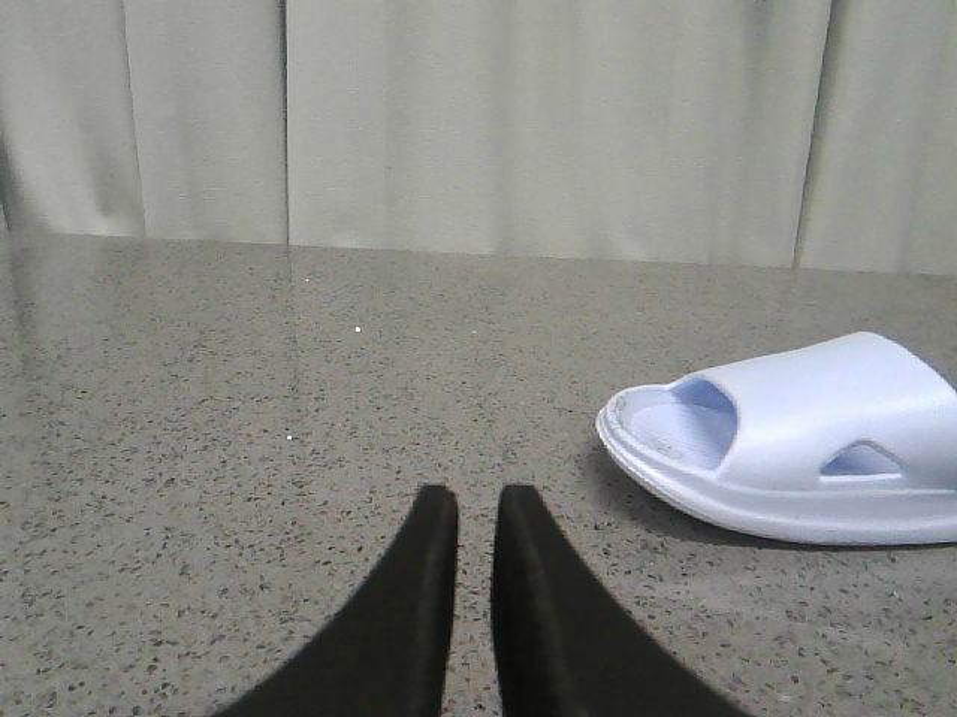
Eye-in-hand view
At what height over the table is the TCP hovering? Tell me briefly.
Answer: The drop is 3.8 inches.
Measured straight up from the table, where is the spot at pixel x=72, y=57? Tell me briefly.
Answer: It's 5.6 inches up.
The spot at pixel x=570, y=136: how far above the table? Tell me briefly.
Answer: Its height is 3.9 inches.
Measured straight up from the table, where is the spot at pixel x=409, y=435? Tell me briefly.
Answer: It's 0.0 inches up.
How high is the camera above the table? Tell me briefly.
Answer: The camera is at 6.7 inches.
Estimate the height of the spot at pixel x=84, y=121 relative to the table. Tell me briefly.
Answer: Its height is 3.7 inches.
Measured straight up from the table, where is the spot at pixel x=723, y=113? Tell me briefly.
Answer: Its height is 4.8 inches.
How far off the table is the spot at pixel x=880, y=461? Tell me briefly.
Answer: It's 1.1 inches up.
